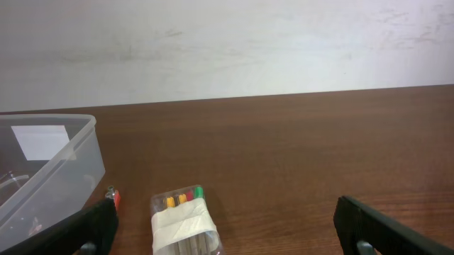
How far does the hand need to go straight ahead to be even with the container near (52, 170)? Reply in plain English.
Roughly 0.128m ahead of the tips.
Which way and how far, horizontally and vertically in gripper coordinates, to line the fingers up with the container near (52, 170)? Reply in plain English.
Move the gripper 0.187m to the left and 0.076m down.
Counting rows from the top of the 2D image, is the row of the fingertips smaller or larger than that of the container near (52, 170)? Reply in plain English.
The row number is larger for the fingertips.
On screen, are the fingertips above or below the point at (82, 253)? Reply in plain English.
In the camera image, the fingertips are above the point at (82, 253).
